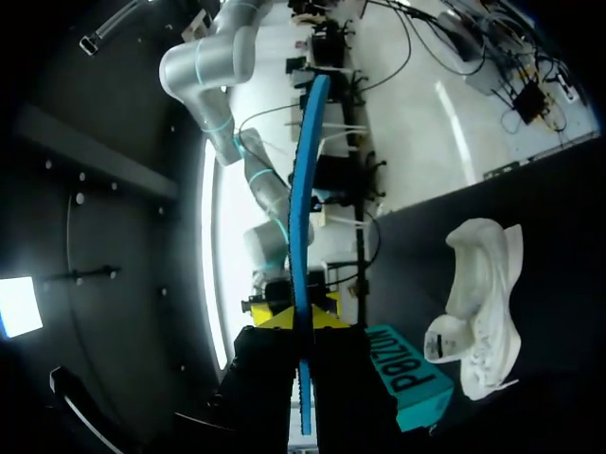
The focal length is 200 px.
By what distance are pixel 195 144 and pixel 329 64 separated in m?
2.965

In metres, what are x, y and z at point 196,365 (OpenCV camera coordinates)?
(-1.955, 2.433, 2.653)

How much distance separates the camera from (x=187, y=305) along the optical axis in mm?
2737

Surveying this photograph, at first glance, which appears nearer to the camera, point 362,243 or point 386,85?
point 386,85

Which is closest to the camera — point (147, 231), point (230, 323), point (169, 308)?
point (147, 231)

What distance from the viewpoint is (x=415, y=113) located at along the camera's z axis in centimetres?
137.2

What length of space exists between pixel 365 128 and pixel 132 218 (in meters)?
3.576

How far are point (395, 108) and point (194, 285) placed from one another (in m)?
3.651

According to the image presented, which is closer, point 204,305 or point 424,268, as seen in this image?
point 424,268

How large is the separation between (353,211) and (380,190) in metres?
0.820

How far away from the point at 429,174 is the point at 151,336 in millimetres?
3902

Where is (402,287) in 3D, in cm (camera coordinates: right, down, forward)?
(29.6, 16.4, 53.1)

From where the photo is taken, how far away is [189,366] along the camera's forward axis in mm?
2614

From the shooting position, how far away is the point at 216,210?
3236 mm

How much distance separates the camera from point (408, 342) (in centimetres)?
46.1

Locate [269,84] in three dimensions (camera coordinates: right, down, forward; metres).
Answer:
(-0.716, -3.074, 3.293)

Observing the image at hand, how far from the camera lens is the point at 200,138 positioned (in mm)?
2889

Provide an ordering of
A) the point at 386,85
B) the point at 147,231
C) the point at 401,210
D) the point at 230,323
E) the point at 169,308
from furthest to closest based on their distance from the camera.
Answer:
the point at 230,323
the point at 169,308
the point at 147,231
the point at 386,85
the point at 401,210

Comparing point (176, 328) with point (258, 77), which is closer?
point (176, 328)

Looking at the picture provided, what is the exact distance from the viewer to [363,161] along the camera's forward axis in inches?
110.33

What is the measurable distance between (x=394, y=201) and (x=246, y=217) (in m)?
2.281

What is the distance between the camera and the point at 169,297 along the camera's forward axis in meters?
2.656

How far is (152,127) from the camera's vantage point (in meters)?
2.151
